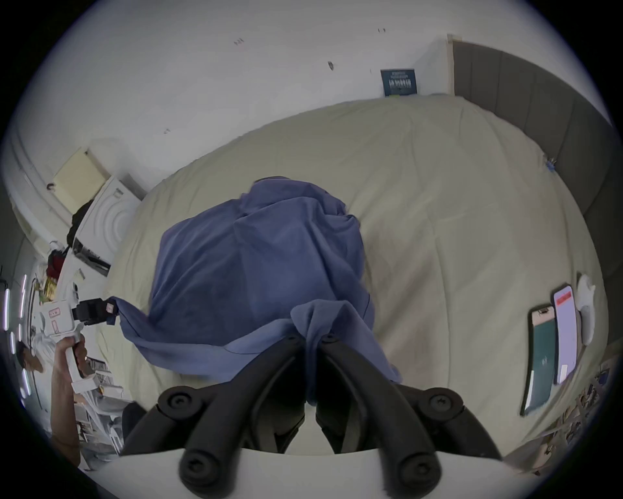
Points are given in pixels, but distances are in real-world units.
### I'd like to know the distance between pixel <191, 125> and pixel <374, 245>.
The distance is about 1136 millimeters.

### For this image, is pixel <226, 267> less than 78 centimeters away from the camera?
Yes.

